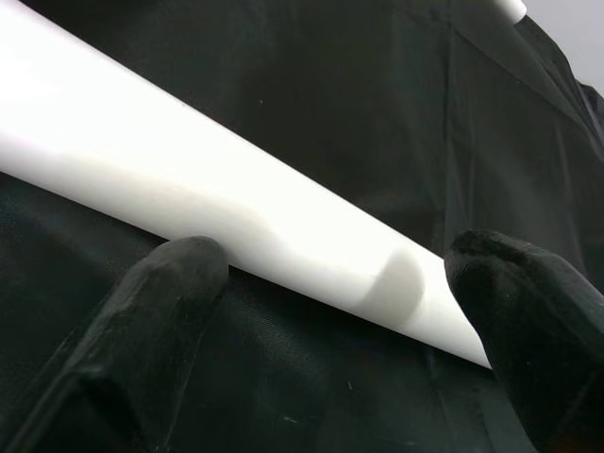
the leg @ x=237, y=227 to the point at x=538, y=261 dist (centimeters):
7.0
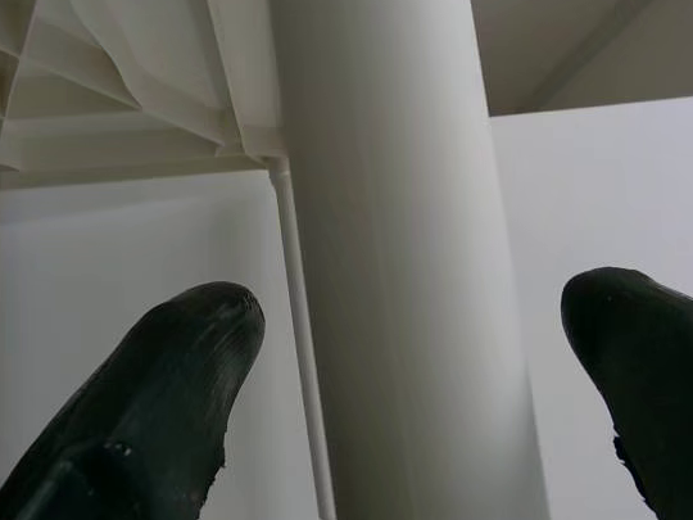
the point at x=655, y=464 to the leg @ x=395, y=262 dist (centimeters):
4.7
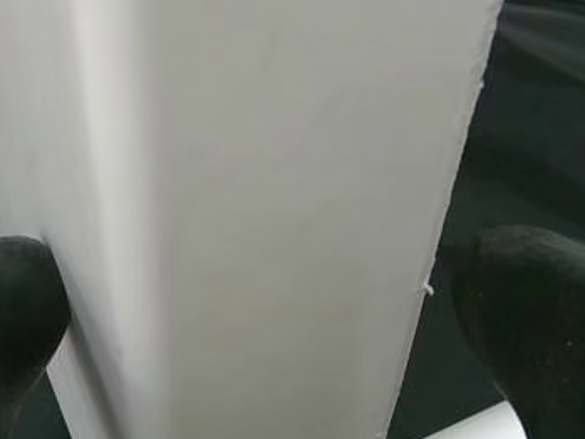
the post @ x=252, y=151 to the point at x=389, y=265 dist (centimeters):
2.6
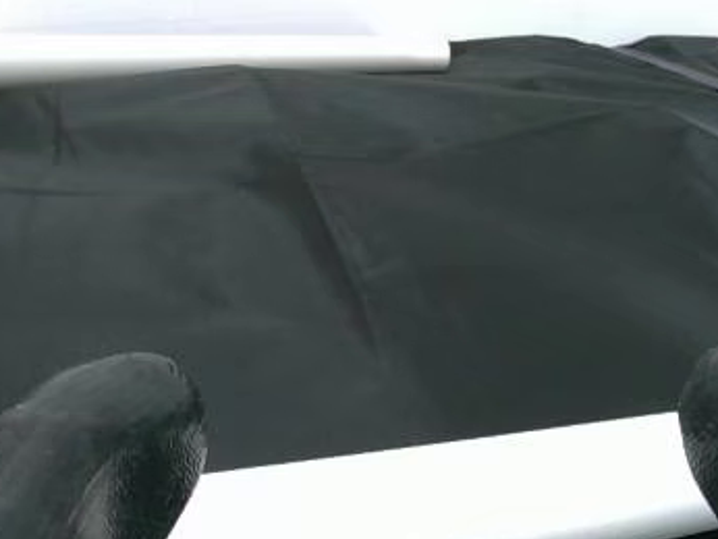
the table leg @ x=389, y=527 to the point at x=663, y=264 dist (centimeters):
19.1
